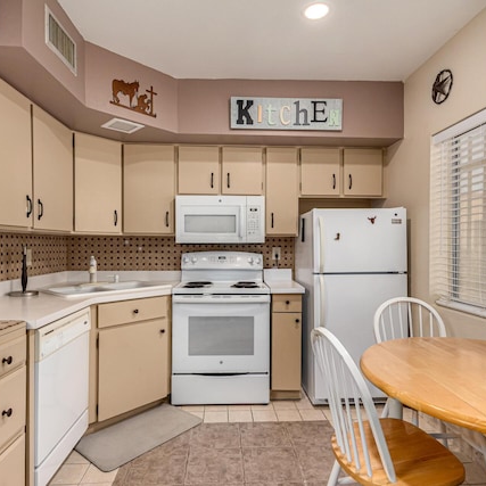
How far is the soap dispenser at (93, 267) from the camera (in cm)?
290.2
